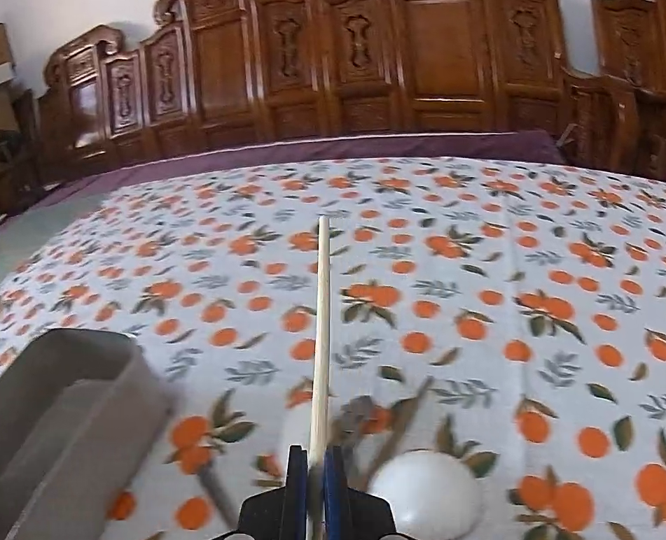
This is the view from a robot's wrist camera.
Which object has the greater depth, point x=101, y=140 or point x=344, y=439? point x=101, y=140
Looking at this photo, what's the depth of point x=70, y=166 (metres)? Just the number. 1.695
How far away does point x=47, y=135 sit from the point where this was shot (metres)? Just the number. 1.679
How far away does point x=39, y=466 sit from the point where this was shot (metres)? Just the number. 0.226
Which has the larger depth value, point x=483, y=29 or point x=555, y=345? point x=483, y=29
